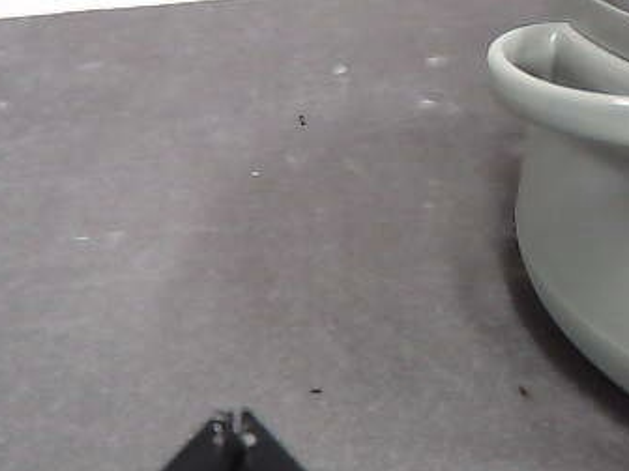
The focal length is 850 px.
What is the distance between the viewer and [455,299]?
0.354 meters

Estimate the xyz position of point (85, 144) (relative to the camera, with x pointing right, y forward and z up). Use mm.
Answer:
(-139, 508, 55)

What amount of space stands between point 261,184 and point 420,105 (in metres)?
0.128

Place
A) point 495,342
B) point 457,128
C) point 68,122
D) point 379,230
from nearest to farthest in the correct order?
point 495,342
point 379,230
point 457,128
point 68,122

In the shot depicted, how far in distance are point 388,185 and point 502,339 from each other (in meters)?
0.133

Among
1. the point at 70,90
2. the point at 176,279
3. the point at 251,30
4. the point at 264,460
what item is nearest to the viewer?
the point at 264,460

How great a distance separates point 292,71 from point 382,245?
0.236 metres

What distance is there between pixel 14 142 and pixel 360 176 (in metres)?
0.220

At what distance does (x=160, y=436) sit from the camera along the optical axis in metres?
0.293

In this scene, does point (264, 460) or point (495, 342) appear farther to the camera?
point (495, 342)

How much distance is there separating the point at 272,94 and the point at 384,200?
164 millimetres

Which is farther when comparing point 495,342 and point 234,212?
point 234,212

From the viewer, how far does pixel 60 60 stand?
2.119ft

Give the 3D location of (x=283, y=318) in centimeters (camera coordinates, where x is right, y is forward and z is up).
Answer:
(-1.3, 34.9, -3.4)

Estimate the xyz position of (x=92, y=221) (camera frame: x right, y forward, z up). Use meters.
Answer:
(-0.113, 0.425, 0.007)

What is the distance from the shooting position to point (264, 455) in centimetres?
11.3

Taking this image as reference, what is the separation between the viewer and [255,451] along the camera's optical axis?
0.372 feet

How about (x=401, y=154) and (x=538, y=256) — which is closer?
(x=538, y=256)

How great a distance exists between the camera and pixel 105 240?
0.410 metres

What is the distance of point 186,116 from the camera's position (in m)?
0.539

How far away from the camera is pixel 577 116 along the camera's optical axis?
219mm

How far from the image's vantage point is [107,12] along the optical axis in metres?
0.743

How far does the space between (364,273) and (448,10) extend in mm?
365
